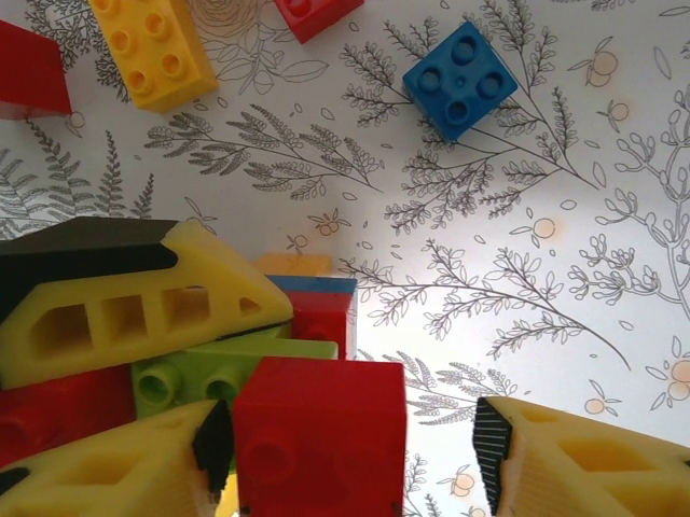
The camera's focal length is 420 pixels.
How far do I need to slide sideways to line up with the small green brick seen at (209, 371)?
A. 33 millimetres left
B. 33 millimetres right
A
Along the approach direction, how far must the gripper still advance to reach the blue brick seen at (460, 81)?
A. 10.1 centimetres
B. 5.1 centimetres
A
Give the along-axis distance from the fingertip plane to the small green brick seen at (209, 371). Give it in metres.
0.007 metres
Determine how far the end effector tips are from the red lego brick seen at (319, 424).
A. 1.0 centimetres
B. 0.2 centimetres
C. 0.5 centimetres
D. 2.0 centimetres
D
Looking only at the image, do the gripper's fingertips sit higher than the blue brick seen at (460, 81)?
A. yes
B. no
B
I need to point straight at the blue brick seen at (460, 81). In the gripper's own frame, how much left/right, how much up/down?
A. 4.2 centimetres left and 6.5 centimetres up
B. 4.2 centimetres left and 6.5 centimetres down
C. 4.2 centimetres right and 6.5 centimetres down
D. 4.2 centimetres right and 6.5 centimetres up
D
